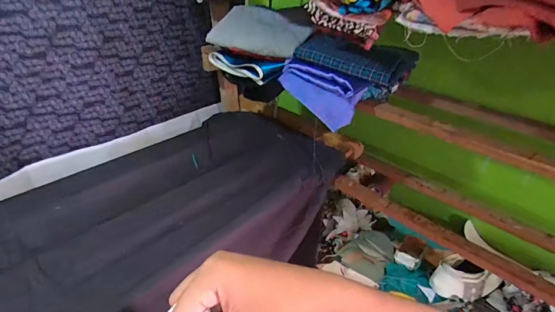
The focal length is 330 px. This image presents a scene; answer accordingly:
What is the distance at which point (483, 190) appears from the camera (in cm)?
109.0

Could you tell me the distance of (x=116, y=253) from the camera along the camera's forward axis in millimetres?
674

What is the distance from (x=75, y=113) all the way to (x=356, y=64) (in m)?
0.847

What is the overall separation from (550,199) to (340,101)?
71.2cm

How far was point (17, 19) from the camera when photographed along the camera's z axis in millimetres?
856

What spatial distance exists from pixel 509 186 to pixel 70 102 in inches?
52.42

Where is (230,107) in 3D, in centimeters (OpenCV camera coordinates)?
(-18.7, -19.4, 133.0)

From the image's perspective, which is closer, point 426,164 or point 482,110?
point 482,110

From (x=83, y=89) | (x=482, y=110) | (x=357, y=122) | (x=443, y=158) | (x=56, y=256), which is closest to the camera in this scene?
(x=56, y=256)

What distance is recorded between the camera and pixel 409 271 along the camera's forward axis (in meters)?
0.904

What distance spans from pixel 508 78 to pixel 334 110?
0.567 metres

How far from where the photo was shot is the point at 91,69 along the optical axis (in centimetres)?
100.2

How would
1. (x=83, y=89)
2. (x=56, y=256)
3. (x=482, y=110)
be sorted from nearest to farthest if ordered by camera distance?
(x=56, y=256), (x=482, y=110), (x=83, y=89)

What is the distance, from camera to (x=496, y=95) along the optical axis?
107.9cm

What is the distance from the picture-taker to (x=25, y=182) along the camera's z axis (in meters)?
1.017

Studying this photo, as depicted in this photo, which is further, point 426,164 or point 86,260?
point 426,164

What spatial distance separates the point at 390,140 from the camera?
1416 millimetres

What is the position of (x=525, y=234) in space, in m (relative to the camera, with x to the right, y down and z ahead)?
(0.561, 0.178, 0.758)

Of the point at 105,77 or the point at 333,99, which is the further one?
the point at 105,77

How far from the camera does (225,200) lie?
30.89 inches

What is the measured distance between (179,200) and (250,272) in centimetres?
62.7

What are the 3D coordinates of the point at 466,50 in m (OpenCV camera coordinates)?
(0.323, -0.179, 0.575)

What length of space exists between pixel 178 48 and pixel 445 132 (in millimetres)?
921
